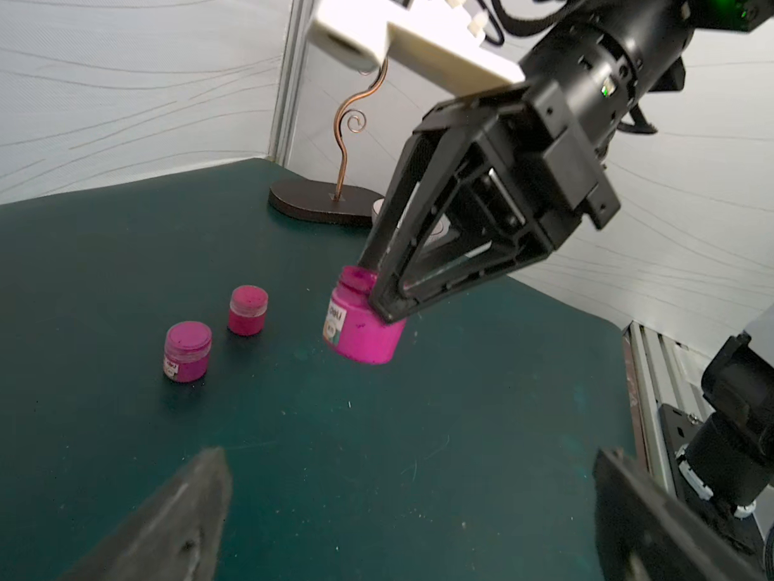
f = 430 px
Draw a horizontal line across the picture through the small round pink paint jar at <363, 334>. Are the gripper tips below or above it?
Below
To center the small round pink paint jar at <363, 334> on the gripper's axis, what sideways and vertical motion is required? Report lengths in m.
Left by 0.022 m, down by 0.030 m
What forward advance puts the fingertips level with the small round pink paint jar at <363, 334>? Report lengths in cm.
8.3 cm
